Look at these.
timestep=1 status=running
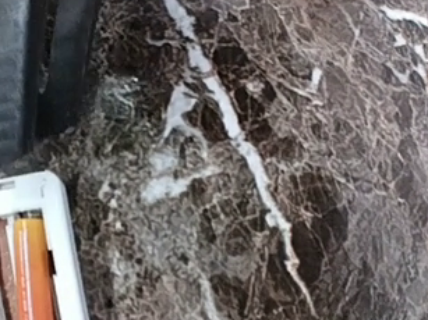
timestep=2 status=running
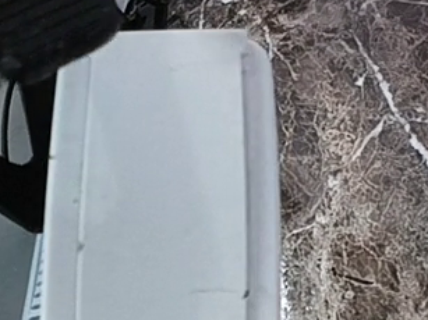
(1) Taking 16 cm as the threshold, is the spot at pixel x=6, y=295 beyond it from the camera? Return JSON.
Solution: {"value": true}
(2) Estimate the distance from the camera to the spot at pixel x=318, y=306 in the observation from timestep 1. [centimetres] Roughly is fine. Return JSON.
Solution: {"value_cm": 16}
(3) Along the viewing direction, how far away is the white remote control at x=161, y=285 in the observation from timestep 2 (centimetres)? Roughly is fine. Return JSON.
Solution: {"value_cm": 6}
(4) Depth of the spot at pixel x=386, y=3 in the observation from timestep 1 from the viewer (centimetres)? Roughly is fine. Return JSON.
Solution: {"value_cm": 20}
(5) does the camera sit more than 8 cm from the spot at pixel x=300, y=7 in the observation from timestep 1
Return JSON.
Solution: {"value": true}
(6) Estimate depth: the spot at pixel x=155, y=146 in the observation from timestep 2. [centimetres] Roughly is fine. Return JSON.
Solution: {"value_cm": 7}
